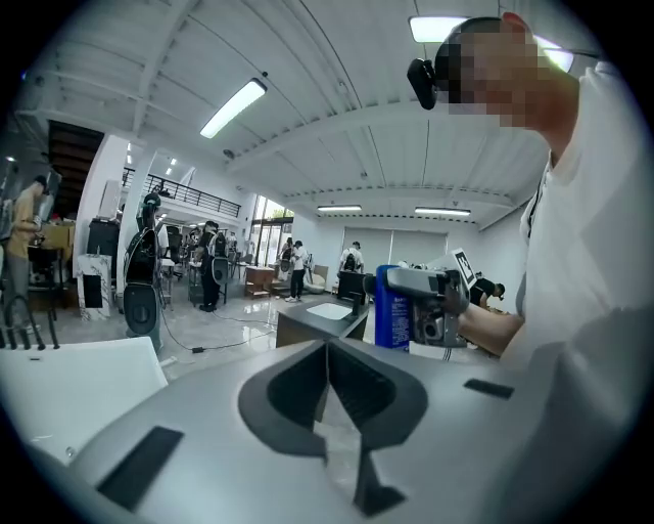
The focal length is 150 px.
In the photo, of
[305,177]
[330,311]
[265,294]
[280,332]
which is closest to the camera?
[280,332]

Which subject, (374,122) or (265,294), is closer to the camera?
(374,122)

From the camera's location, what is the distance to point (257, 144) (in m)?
2.060

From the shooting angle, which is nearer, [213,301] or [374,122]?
[374,122]

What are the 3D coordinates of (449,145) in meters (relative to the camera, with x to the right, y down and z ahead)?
(1.629, -1.559, 1.436)

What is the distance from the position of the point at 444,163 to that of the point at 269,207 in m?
5.176

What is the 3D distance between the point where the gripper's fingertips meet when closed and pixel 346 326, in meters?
0.916

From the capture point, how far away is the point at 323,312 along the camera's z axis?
1.178 meters

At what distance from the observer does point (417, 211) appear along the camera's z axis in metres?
2.860

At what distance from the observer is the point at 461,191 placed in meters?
2.308

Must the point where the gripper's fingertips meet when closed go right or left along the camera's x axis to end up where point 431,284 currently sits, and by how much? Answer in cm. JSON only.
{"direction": "right", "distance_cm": 11.9}

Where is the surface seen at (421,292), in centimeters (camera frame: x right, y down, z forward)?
(11.0, 3.4, 16.1)

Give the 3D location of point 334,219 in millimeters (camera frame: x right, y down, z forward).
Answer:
(280, -1503, 5231)

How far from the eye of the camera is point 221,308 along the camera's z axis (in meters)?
2.557

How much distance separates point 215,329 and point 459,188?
15.820ft

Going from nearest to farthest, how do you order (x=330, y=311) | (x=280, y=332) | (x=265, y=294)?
(x=280, y=332), (x=330, y=311), (x=265, y=294)

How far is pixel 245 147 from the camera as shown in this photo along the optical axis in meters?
2.127

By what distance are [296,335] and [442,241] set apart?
4.819 m

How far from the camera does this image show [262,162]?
8.520ft

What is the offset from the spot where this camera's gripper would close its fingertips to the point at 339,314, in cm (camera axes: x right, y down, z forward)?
(9.5, 35.1, 106.0)

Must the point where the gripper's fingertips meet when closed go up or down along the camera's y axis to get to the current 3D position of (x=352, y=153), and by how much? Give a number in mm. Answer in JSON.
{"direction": "up", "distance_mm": 1786}

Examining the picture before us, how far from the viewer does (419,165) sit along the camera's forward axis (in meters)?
2.032

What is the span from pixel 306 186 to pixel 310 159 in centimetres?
117.1

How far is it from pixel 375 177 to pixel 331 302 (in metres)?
2.527

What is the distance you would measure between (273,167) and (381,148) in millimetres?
2100

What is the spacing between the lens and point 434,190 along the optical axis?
252.5 centimetres

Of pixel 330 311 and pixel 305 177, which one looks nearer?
pixel 330 311
